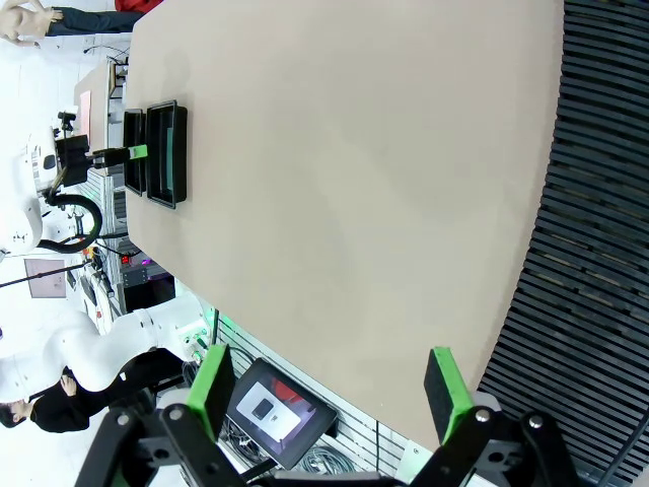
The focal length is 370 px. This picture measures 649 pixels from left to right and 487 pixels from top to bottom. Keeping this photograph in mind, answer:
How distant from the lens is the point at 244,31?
1.400 ft

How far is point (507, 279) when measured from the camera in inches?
10.47

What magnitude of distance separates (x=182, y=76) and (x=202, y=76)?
82 mm

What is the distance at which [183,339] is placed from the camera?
2.950ft

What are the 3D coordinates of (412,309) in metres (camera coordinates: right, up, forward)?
(0.085, -0.054, 0.336)

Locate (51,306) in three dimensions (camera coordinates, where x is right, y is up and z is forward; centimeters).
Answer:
(-240.4, -46.9, 254.8)

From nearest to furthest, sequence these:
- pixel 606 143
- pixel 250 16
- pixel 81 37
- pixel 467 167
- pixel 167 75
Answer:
pixel 606 143 → pixel 467 167 → pixel 250 16 → pixel 167 75 → pixel 81 37

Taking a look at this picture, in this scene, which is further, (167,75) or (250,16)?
(167,75)

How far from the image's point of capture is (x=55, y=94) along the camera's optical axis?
2.354 meters

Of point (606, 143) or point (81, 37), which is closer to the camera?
point (606, 143)

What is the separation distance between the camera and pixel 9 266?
2.073m

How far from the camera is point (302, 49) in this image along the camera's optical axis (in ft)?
1.195

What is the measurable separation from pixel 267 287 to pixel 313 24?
1.111ft

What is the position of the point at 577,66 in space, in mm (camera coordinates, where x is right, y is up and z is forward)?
(170, 125, 176)

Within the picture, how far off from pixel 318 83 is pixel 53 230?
189.4 centimetres

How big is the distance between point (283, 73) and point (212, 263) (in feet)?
1.082

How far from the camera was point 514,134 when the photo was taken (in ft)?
0.783

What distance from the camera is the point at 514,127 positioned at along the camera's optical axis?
0.238 metres

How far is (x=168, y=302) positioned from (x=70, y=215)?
3.879 feet

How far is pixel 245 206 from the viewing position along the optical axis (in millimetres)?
491

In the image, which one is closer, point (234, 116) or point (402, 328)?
point (402, 328)

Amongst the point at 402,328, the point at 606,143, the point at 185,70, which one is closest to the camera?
the point at 606,143

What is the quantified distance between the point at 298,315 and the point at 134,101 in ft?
2.240
